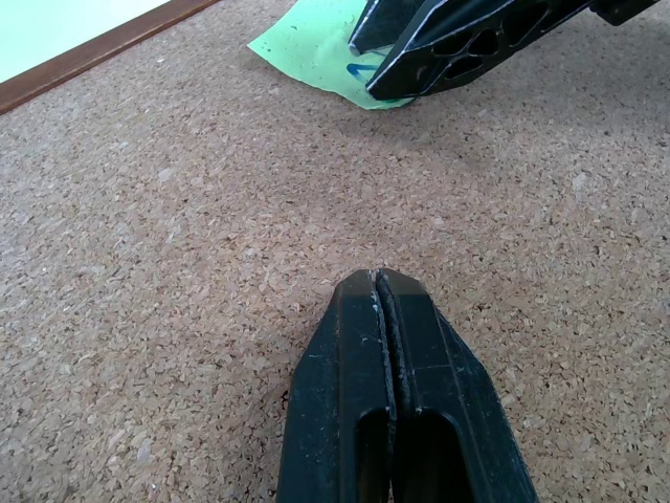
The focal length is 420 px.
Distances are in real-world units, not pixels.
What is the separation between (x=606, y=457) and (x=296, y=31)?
182 millimetres

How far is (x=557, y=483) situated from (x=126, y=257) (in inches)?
4.66

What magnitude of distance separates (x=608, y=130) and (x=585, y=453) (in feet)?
0.354

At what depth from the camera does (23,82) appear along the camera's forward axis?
0.173m

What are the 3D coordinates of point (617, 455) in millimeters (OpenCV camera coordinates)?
(57, 40, 81)

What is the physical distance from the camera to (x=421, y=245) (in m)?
0.114

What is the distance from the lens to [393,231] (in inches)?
4.64

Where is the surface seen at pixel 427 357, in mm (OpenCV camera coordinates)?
(15, 17, 67)

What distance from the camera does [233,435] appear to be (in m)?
0.088

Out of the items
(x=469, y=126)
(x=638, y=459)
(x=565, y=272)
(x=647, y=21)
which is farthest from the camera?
(x=647, y=21)

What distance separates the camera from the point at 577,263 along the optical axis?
108mm

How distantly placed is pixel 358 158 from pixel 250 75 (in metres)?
0.067

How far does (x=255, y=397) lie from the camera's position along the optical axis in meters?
0.093

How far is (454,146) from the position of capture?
137 millimetres

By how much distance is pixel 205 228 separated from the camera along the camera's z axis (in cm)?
12.2

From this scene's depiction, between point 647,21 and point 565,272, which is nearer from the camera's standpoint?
point 565,272

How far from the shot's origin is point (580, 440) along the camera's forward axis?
84mm

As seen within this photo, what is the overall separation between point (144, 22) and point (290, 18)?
0.075 metres

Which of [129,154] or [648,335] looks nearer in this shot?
[648,335]

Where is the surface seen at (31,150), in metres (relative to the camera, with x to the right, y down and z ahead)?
(-0.110, -0.038, 0.148)

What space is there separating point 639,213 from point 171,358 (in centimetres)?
13.3

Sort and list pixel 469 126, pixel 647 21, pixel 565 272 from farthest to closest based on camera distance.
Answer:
pixel 647 21, pixel 469 126, pixel 565 272
